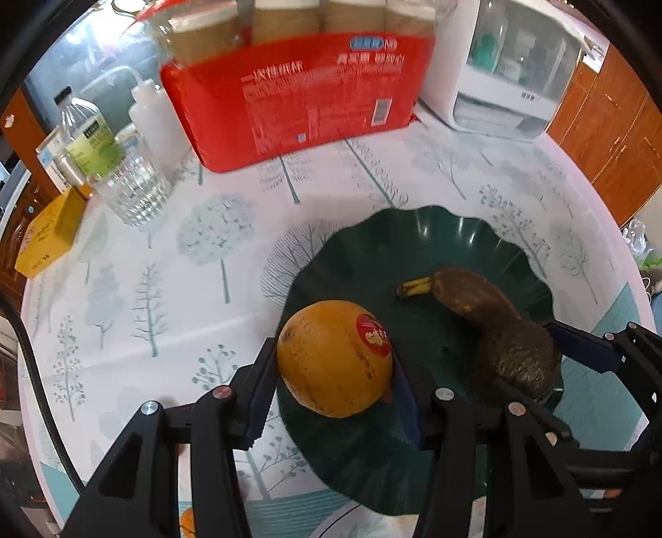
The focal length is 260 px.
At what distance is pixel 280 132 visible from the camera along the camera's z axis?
0.232m

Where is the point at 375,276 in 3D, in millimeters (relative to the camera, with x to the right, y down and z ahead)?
(35, -3, 192)

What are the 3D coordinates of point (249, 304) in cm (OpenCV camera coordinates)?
(-6.4, 1.9, 19.6)

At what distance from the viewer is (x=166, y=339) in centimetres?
18.2

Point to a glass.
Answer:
[132, 190]

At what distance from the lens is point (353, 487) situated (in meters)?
0.120

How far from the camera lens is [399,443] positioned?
14.6 centimetres

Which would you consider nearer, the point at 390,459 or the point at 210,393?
the point at 210,393

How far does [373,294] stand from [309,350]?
0.348ft

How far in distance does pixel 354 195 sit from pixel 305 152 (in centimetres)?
8.9

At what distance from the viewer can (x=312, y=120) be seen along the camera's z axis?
232 millimetres

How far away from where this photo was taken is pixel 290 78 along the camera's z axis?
172 millimetres

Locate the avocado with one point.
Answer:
(521, 356)

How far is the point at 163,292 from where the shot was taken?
20.0 cm

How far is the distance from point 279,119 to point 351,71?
0.287ft

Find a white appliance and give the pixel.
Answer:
(509, 70)

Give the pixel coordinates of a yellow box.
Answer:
(45, 236)

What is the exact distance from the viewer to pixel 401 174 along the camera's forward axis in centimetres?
25.6

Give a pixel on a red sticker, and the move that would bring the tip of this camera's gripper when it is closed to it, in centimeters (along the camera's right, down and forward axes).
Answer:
(373, 335), offset (1.7, -1.4, -3.4)

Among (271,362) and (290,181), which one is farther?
(290,181)

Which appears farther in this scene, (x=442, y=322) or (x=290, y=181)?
(x=290, y=181)

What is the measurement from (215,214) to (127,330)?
0.148 metres

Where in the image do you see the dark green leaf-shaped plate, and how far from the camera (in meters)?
(413,240), 0.200 meters
